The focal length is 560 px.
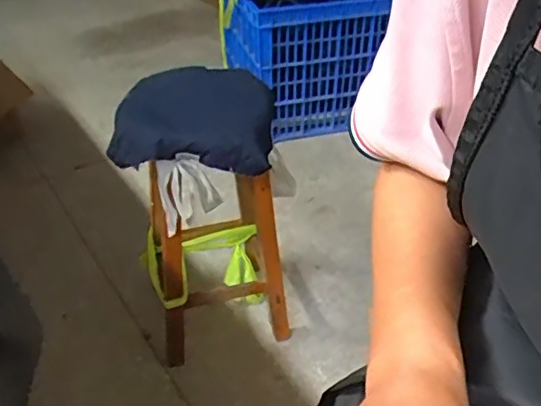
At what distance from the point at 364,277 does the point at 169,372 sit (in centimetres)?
57.8

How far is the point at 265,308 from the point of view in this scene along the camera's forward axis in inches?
57.03

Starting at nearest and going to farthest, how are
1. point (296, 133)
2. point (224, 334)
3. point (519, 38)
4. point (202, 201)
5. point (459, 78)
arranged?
point (519, 38) < point (459, 78) < point (202, 201) < point (224, 334) < point (296, 133)

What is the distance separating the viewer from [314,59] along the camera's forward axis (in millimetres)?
1810

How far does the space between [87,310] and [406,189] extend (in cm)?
128.5

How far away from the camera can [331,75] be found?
1894mm

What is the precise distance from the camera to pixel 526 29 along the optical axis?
200 millimetres

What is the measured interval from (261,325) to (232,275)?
16.7 centimetres

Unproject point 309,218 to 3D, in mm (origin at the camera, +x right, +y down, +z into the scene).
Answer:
(120, 48, 1734)

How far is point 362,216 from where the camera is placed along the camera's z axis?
1726 mm

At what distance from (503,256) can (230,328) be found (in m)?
1.22

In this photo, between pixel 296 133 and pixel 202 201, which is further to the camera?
pixel 296 133

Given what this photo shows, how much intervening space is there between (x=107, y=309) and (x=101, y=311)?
0.72 inches

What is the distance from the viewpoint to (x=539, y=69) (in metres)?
0.20

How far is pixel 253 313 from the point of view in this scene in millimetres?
1439

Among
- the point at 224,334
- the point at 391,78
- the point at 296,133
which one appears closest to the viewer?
the point at 391,78

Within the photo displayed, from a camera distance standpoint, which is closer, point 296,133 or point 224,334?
point 224,334

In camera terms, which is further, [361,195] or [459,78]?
[361,195]

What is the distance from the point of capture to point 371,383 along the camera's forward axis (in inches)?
10.60

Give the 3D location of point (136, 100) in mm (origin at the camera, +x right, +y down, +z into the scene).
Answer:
(-236, -181, 993)

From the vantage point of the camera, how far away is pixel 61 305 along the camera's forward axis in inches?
57.05

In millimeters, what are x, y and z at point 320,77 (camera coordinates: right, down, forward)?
(167, -419, 1878)

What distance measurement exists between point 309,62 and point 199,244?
767 millimetres
